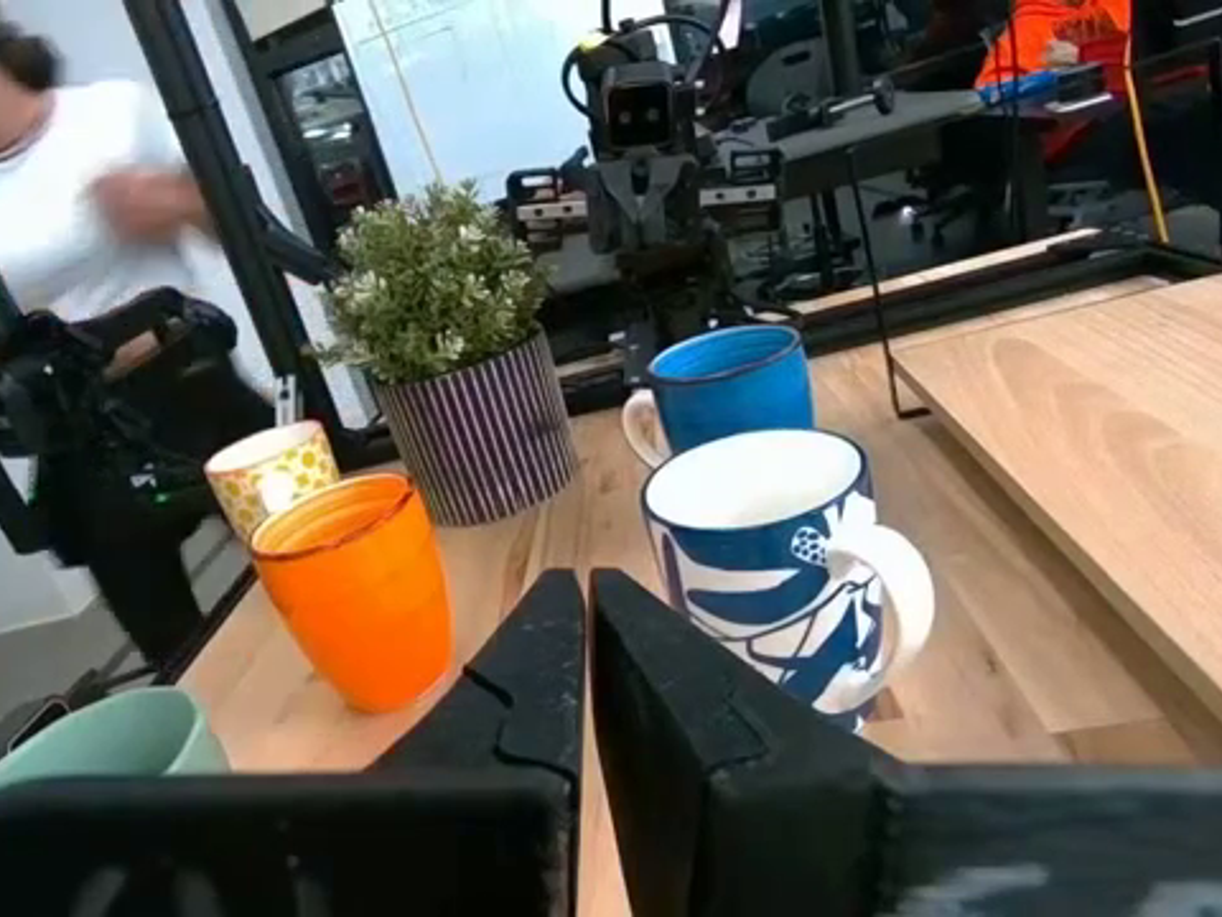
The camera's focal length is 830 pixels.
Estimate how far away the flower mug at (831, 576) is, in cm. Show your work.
Actual span ≈ 11.6 cm
Edges: (673, 456), (922, 646)
Span in the image = √((922 − 673)² + (646 − 456)²) = 313 px
Distance from the camera = focal length × actual span / span in the image = 830 × 11.6 / 313 = 30.8 cm
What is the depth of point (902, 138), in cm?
92.9
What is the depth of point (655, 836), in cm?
7.5
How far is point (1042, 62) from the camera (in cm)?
231.8
